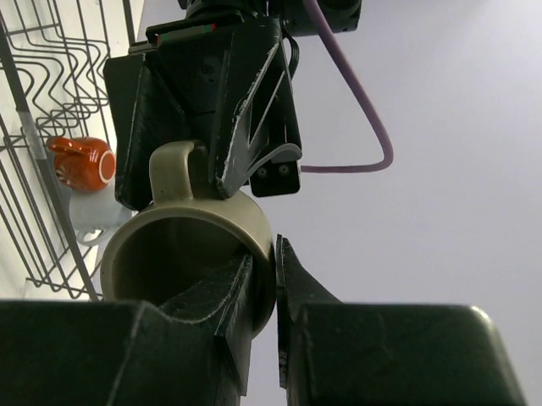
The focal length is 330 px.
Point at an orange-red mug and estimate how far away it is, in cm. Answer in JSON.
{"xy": [83, 160], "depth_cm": 46.0}
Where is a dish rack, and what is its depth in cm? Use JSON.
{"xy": [57, 42], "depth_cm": 48.4}
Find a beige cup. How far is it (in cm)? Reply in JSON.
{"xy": [185, 236], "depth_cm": 15.4}
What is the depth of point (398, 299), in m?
0.64
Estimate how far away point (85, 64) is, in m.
0.56
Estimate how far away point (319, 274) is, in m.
0.65
